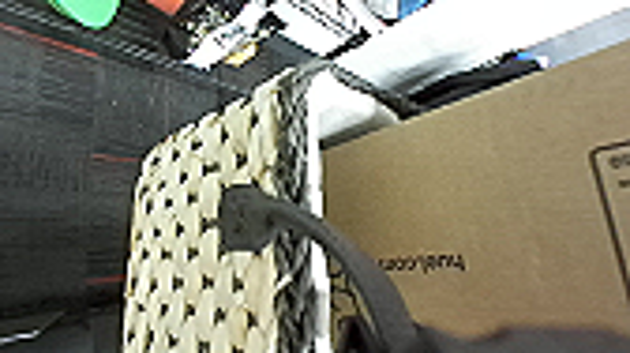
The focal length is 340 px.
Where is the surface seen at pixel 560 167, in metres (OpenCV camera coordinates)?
(0.189, -0.014, 0.252)

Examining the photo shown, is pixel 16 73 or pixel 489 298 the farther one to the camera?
pixel 16 73

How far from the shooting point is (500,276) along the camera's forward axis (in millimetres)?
261

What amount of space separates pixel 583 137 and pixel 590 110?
0.061 feet

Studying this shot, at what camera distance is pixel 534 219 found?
25.7 centimetres

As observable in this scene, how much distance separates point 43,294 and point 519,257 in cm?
68.3

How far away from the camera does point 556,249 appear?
0.801ft

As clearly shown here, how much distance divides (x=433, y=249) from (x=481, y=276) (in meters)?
0.04

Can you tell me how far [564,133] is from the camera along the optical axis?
24.8 centimetres

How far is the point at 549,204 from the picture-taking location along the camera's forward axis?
25.2 centimetres

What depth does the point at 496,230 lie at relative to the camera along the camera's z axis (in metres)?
0.27

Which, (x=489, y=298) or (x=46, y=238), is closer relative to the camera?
(x=489, y=298)

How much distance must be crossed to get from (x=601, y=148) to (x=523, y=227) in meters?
0.07

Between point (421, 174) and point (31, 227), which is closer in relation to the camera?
point (421, 174)

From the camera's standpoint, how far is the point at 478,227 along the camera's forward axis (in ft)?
0.91

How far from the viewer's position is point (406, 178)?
310 millimetres

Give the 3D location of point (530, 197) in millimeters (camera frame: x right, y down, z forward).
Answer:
(171, 9, 260)

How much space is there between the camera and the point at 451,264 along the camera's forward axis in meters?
0.28

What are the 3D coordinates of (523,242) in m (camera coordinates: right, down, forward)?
(0.164, 0.043, 0.258)

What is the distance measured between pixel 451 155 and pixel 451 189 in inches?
1.17
